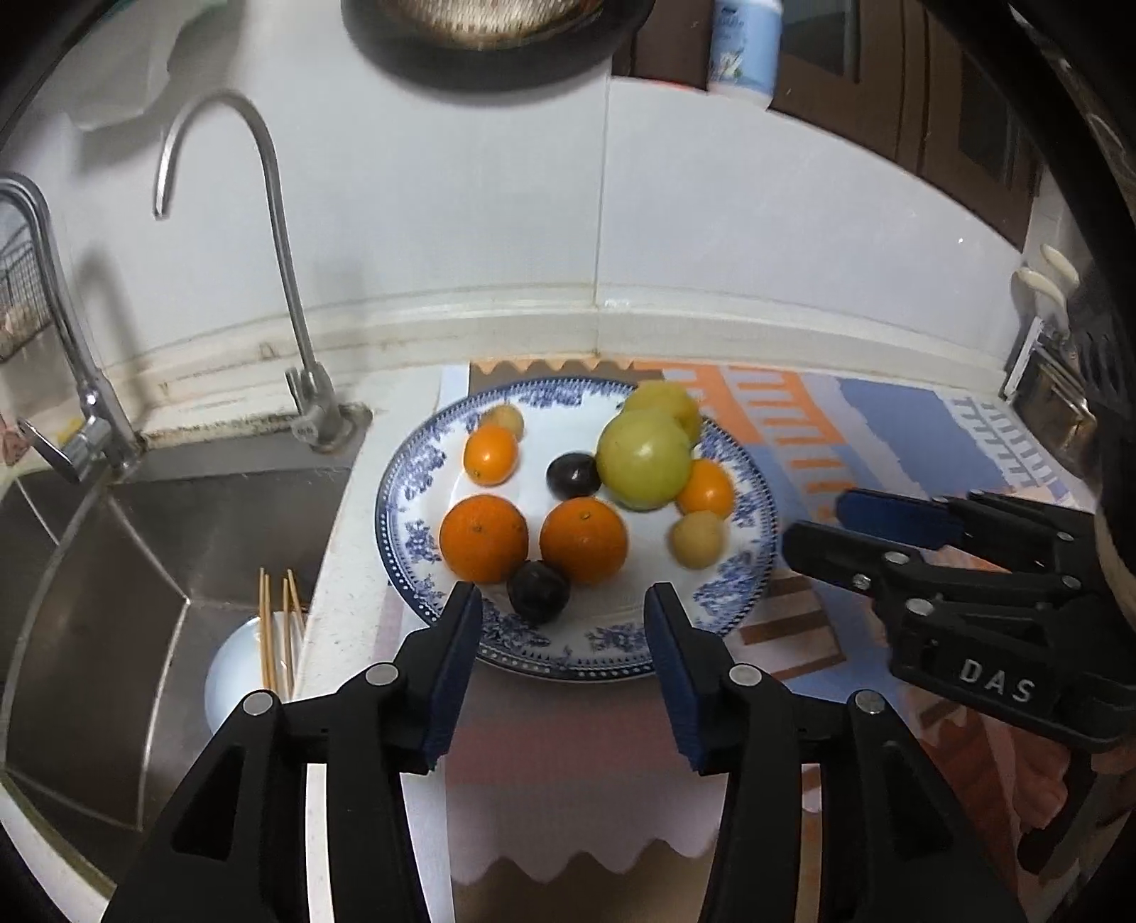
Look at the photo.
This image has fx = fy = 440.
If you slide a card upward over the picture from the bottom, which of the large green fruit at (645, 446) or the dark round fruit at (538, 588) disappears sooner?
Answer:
the dark round fruit
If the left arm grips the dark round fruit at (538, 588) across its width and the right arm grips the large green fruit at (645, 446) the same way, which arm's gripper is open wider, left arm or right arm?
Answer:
right arm
